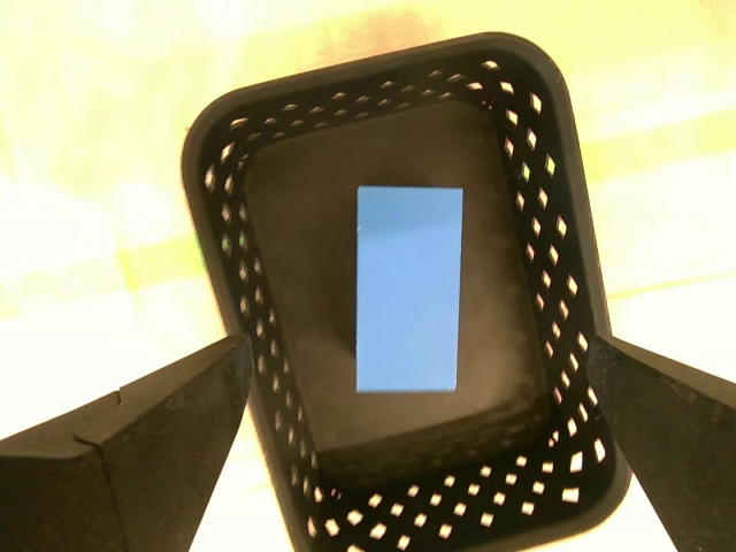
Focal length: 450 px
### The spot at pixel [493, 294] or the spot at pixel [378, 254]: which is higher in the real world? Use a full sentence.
Of the spot at pixel [493, 294] and the spot at pixel [378, 254], the spot at pixel [378, 254] is higher.

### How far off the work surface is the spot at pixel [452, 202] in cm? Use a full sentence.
Measured up from the work surface, the spot at pixel [452, 202] is at 4.5 centimetres.

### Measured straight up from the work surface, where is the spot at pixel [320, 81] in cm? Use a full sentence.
Relative to the work surface, the height of the spot at pixel [320, 81] is 5.5 centimetres.

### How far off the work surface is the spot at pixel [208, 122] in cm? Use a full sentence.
Measured up from the work surface, the spot at pixel [208, 122] is at 5.6 centimetres.

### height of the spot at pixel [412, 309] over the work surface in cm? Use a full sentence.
Measured up from the work surface, the spot at pixel [412, 309] is at 4.4 centimetres.

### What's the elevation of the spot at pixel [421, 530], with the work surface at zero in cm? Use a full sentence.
Measured up from the work surface, the spot at pixel [421, 530] is at 3.7 centimetres.

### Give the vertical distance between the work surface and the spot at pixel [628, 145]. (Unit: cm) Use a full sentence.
The spot at pixel [628, 145] is 0.0 centimetres above the work surface.

